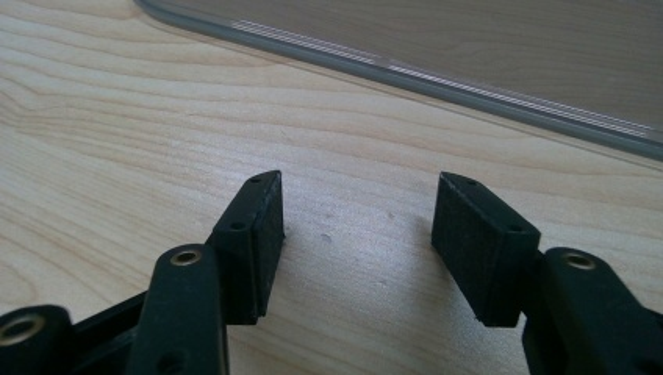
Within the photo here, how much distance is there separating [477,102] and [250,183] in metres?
0.098

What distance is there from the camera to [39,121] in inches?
5.21

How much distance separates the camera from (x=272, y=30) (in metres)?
0.157

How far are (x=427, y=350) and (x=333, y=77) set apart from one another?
0.353 feet

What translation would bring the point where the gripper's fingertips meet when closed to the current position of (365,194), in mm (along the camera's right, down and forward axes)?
(3, -4, 4)

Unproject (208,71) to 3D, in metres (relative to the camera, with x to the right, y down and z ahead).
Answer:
(-0.053, -0.050, 0.146)

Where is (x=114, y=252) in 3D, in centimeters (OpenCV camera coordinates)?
(-6.8, 2.0, 10.6)

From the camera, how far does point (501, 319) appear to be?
0.240ft

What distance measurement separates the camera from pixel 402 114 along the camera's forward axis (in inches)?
5.25

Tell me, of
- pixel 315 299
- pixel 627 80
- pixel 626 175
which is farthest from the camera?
pixel 627 80

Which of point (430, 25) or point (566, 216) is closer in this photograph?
point (566, 216)

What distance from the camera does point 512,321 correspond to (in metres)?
0.073

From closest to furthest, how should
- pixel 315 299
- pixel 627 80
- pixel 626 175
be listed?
pixel 315 299 < pixel 626 175 < pixel 627 80

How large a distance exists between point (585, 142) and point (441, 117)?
0.054m

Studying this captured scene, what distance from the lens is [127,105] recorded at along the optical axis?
0.447ft

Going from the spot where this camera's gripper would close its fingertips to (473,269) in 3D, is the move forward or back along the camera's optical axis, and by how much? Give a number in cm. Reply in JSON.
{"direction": "back", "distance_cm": 3.5}

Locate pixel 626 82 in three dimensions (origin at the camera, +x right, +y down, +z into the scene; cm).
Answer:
(12.2, -4.4, 14.0)

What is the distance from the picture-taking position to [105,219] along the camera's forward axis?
11.1cm

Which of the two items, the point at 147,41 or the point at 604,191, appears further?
the point at 147,41

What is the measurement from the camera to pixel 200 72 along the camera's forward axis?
0.477 ft

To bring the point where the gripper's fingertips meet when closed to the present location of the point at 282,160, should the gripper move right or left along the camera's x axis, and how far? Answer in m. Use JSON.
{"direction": "left", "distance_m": 0.026}

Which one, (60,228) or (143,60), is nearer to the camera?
(60,228)

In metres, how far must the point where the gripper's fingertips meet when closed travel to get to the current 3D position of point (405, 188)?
0.019

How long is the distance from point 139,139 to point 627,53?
208 mm

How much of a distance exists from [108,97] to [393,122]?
11.6 cm

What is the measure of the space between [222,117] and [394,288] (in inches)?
3.53

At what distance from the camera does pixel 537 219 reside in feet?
0.365
